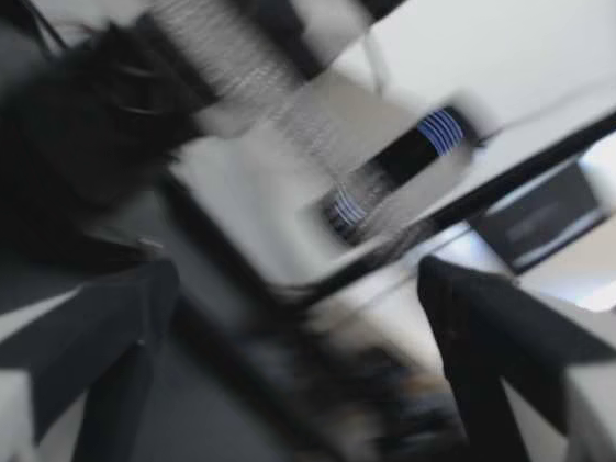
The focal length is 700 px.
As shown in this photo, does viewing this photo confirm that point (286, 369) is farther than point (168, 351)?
Yes

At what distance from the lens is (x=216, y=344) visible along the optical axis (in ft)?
2.072

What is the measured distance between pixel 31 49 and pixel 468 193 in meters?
0.468

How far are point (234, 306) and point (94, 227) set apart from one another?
207 mm

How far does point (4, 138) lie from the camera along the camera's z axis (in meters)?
0.514

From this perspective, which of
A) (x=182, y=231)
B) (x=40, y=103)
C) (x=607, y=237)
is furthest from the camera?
(x=607, y=237)

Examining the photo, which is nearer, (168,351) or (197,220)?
(168,351)

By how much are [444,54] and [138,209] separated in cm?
39.2

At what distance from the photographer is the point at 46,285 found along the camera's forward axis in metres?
0.488

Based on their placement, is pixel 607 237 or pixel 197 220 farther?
pixel 607 237

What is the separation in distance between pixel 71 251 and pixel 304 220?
0.403m

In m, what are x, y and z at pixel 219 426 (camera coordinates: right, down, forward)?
(-0.072, 0.158, 0.565)

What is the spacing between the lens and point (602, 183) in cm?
133.0

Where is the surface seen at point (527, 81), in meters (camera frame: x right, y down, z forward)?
(0.249, -0.170, 0.793)

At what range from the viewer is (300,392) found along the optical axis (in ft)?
2.300

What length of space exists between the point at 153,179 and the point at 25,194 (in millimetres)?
95

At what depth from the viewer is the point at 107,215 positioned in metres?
0.558

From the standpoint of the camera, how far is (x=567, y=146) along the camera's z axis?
0.754 meters

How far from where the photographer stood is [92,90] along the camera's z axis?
508mm

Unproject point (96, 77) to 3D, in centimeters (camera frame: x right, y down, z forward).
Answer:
(-15.2, -11.0, 50.5)

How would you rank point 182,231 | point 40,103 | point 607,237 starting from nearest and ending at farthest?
1. point 40,103
2. point 182,231
3. point 607,237

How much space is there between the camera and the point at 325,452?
0.698 meters

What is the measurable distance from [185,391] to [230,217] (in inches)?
11.77
